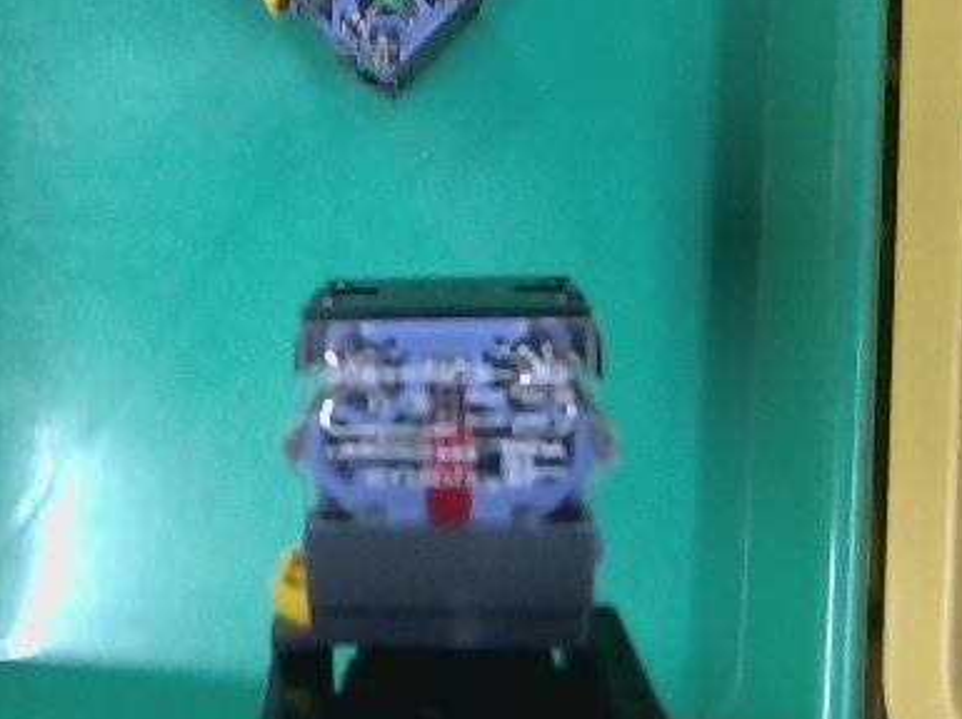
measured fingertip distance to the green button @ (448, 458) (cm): 4
